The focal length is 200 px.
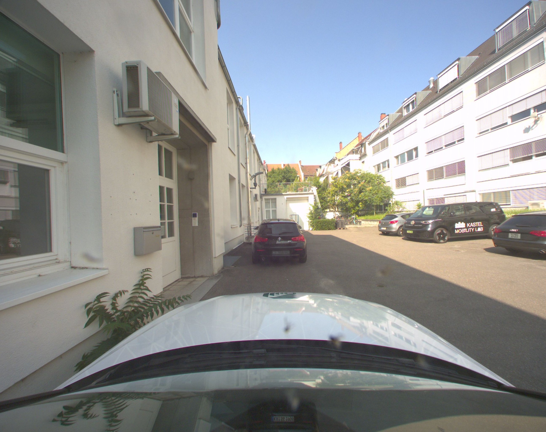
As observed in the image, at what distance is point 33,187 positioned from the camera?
6.91ft

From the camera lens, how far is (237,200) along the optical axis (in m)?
10.8

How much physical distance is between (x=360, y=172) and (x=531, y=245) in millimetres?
24515

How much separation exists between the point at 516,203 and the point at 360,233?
36.8ft

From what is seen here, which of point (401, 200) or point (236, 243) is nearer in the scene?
point (236, 243)

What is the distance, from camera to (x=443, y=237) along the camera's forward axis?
9707mm

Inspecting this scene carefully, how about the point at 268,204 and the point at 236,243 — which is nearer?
the point at 236,243

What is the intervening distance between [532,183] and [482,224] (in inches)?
331

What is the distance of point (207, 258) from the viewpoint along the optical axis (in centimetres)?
520

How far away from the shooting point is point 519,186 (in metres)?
14.5

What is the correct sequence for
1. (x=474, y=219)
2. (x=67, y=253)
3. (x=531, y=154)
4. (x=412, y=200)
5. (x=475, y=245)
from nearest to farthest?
(x=67, y=253)
(x=475, y=245)
(x=474, y=219)
(x=531, y=154)
(x=412, y=200)

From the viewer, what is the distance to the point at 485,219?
993cm

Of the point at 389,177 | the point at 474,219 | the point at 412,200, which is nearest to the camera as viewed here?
the point at 474,219

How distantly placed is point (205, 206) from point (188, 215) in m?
0.48

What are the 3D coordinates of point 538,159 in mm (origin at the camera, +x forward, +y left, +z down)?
(13579, -17366, -3591)

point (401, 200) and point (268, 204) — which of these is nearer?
point (268, 204)

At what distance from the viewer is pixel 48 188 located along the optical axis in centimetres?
211

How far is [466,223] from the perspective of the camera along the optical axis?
9950 mm

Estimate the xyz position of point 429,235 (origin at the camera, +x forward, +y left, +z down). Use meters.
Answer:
(9.74, -7.29, 0.96)

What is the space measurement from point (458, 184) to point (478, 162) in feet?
7.86

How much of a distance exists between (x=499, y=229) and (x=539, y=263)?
1.45 meters

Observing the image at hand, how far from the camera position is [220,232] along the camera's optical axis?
19.0ft

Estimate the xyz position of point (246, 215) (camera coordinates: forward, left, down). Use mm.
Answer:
(13398, 1980, 42)
